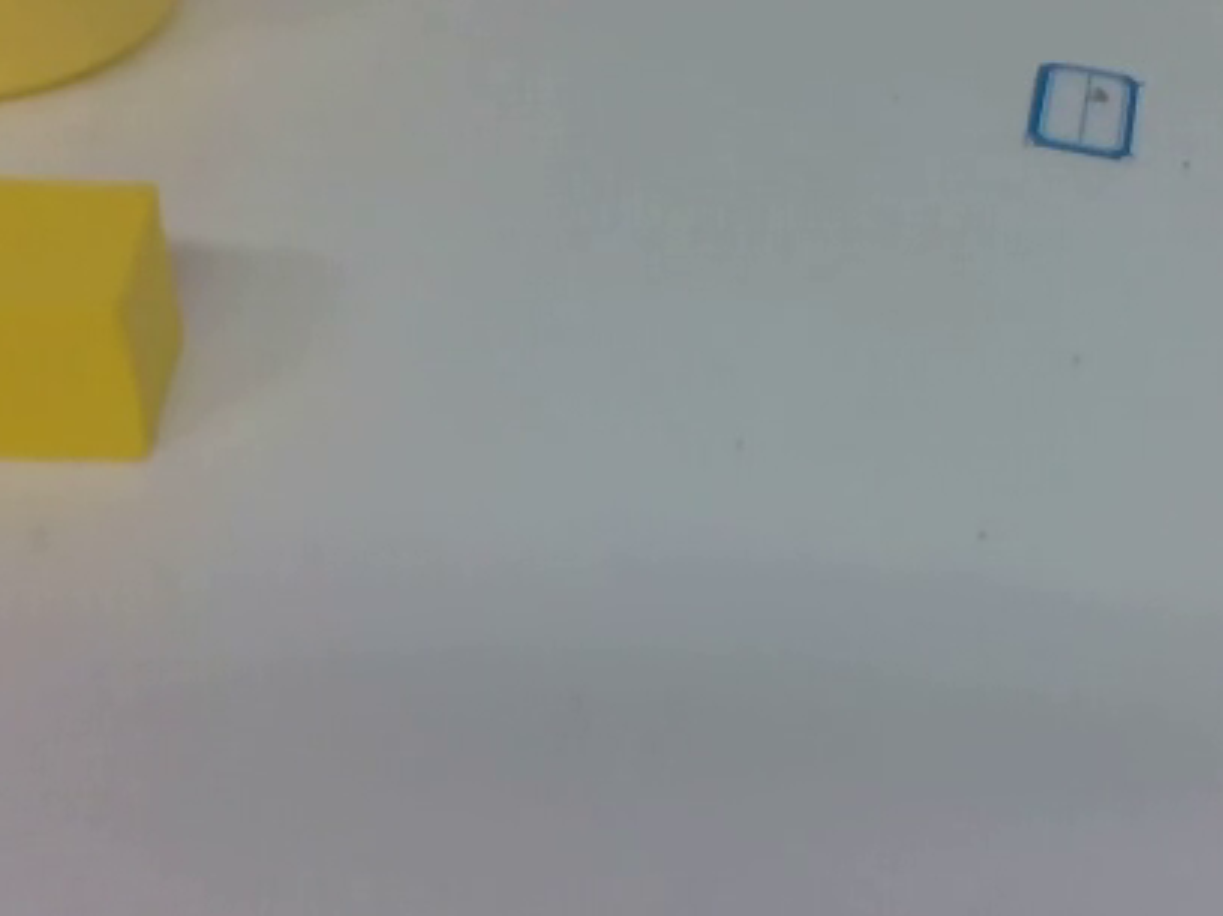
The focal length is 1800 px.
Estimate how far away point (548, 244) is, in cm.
39.1
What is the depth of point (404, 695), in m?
0.30
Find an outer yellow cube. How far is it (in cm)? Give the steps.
Location: (40, 319)
Opposite edges: (39, 181), (39, 457)
Size in pixels = 457 − 181 = 276 px
Actual size ≈ 4.9 cm
Depth = focal length × actual size / size in pixels = 1800 × 4.9 / 276 = 32.0 cm
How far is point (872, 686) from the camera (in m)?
0.31
